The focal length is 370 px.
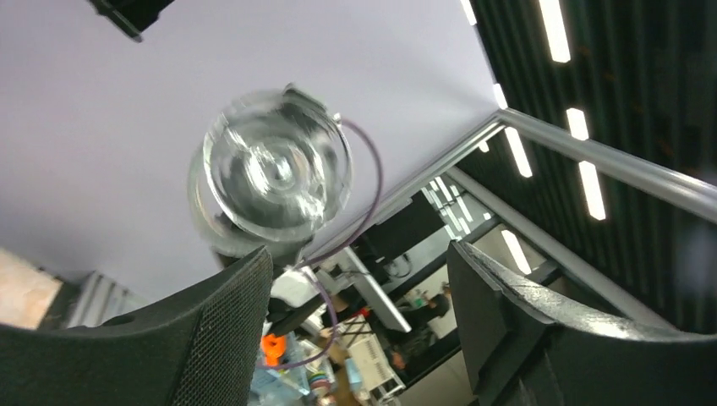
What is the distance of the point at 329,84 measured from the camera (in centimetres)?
71.5

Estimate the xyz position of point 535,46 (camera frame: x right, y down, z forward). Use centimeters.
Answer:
(111.3, -102.0, 235.5)

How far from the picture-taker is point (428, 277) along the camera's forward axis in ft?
14.668

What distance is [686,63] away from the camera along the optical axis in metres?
1.581

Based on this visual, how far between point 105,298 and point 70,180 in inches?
9.47

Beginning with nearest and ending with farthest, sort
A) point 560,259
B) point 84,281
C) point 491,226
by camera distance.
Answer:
point 84,281
point 560,259
point 491,226

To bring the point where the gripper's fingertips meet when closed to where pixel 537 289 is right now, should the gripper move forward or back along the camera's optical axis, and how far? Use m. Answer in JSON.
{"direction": "back", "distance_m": 0.056}

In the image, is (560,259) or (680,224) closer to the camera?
(680,224)

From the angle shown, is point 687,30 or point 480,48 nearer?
point 480,48

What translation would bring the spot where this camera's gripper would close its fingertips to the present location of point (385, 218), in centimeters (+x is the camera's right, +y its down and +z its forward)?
(6.0, 2.4, 87.1)

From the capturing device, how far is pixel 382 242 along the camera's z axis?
102.3 centimetres

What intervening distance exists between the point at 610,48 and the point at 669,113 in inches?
17.60

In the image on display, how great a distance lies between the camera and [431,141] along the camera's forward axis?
2.799 ft

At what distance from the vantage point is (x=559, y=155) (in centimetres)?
293.3

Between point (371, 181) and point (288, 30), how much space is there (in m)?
0.362

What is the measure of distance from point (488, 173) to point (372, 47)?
154.08 inches

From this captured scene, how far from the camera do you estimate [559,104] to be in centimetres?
252.3

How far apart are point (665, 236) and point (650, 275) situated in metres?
0.580

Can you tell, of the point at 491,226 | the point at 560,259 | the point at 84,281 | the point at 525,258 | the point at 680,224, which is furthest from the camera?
the point at 491,226

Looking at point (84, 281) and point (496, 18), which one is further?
point (496, 18)

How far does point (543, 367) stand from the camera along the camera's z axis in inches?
2.83

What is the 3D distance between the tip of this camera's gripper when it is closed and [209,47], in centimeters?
61.2

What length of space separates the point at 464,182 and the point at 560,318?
491.3cm

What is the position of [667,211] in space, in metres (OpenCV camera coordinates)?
(1.888, 0.050, 2.249)

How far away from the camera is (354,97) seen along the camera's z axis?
743 millimetres

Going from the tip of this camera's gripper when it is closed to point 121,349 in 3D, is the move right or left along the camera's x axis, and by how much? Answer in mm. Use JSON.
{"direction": "left", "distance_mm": 36}

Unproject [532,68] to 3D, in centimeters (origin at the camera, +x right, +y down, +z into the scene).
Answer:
(117.2, -94.2, 253.3)
